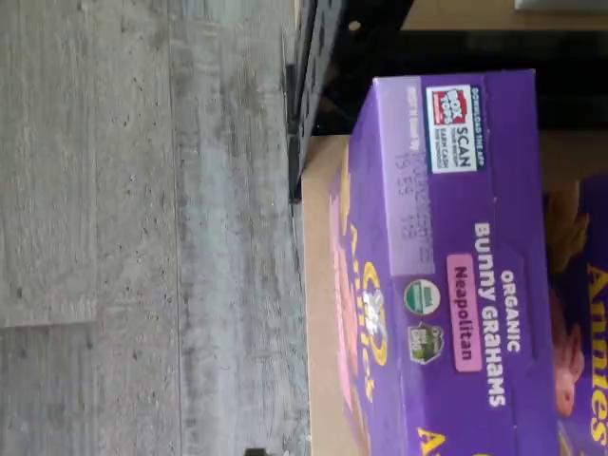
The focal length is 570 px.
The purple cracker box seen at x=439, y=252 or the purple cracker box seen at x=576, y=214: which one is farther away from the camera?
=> the purple cracker box seen at x=576, y=214
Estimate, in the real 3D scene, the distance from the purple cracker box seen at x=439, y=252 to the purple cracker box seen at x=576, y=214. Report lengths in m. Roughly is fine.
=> 0.11 metres
